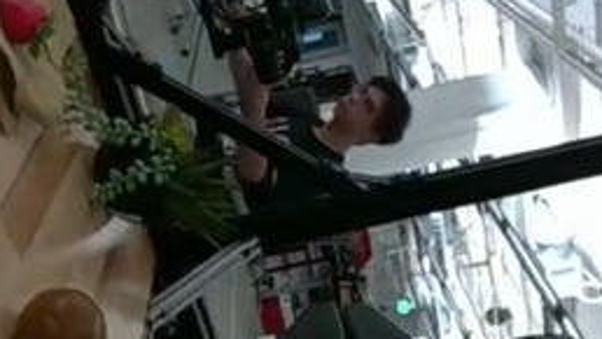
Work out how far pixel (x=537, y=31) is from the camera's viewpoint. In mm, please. 4233 mm.
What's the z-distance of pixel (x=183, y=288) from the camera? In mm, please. 779 mm.
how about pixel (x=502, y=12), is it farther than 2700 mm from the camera Yes.
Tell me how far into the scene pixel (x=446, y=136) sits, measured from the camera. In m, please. 4.163 m.
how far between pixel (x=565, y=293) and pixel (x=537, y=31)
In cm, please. 147.1 cm.
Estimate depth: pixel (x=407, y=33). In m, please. 4.422 m.
